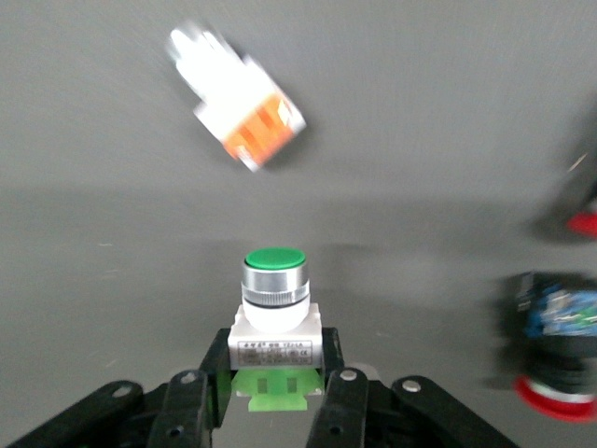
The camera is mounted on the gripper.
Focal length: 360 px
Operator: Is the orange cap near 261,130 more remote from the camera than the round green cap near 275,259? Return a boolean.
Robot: True
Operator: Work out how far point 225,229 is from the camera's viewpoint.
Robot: Approx. 21.0 cm
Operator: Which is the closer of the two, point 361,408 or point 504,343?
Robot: Point 361,408
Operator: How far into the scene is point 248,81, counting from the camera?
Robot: Approx. 16.3 cm
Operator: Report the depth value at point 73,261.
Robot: Approx. 22.3 cm
